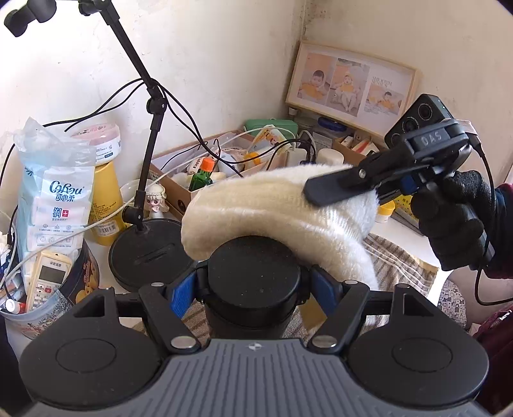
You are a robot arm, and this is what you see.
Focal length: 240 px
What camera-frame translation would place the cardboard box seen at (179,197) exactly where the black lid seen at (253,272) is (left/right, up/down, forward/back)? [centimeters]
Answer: right 13.6 / down 6.0 / back 29.7
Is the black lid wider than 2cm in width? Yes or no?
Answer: yes
